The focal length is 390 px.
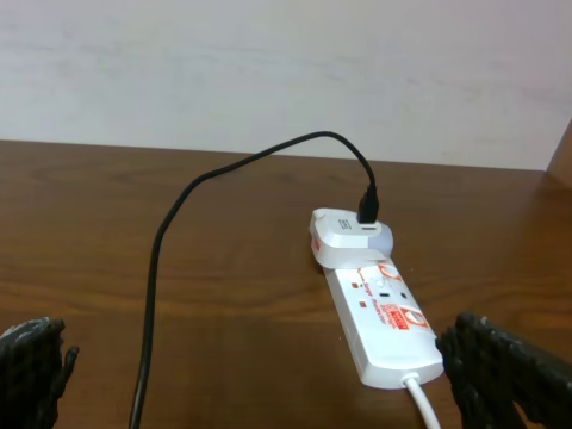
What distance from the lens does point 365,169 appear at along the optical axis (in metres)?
0.62

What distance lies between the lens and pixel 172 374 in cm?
26.9

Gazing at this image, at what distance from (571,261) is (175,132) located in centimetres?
54.4

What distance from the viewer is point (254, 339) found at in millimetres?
307

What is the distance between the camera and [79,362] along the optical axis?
26.4cm

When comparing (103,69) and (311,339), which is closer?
(311,339)

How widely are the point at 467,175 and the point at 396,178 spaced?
12.8 cm

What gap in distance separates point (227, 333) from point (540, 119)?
0.63 m

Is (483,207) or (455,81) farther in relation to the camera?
(455,81)

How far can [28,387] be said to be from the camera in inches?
2.86

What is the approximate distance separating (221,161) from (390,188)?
25.2 cm

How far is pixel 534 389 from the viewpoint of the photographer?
0.223 feet

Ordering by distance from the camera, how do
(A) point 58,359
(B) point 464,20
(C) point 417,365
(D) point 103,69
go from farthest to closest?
(B) point 464,20 → (D) point 103,69 → (C) point 417,365 → (A) point 58,359

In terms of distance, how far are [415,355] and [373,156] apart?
1.400 ft

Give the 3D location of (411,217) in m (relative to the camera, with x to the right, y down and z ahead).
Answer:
(0.157, 0.004, 0.509)

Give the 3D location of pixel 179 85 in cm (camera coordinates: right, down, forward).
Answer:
(-15.8, -19.1, 55.6)

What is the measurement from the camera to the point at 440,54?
586 mm

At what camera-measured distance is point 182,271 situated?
1.187 feet

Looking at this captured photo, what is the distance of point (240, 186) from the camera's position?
1.703 feet

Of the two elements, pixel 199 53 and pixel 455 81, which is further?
pixel 455 81

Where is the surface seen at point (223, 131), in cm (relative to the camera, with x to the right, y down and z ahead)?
(-10.0, -13.1, 60.4)

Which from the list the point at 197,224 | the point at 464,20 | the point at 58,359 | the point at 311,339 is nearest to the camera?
the point at 58,359

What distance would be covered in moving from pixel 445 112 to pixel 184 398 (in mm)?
574
